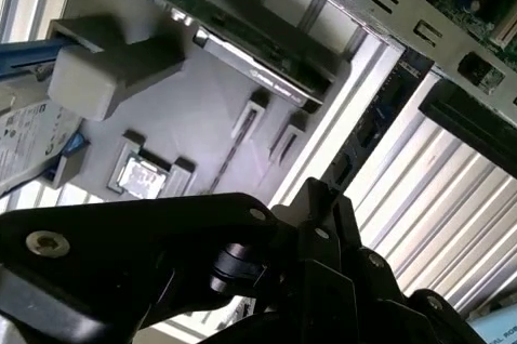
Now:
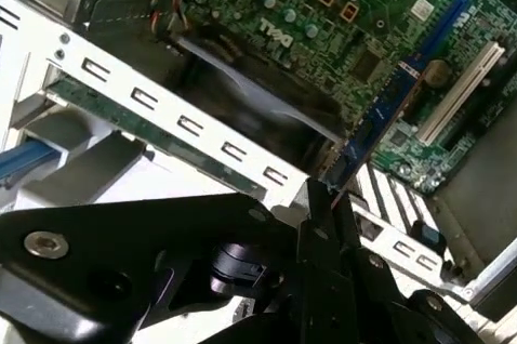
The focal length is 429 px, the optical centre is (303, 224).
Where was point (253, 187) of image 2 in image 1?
[313, 87]
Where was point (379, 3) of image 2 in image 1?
out of view
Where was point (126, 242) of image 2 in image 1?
on the gripper
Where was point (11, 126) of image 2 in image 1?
out of view
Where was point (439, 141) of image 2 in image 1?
[514, 45]
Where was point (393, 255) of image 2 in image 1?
[512, 113]
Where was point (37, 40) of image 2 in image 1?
out of view
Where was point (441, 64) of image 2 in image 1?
out of view
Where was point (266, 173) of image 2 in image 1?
out of view
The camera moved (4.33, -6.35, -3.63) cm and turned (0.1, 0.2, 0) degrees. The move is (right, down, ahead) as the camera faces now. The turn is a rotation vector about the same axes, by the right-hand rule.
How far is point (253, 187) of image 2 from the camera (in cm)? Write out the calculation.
Same point in image 1: (313, 87)
Lens distortion: small
With the camera's turn undone = (313, 87) rotated by (-0.1, -0.2, 0) degrees = (311, 88)
Parallax in y = 88 - 187 = -99 px
Pixels from centre = 88 - 224 = -136 px
Depth = (focal length * move down - pixels from centre * move ahead) / parallax = (429 * (-6.35) - (-136) * (-3.63)) / (-99) = (-2724.15 - 493.68) / (-99) = -3217.83 / (-99) = 32.5 cm
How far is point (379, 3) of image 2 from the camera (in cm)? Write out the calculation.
Same point in image 1: out of view, so can't triangulate
Depth by eye ~ 30.4 cm
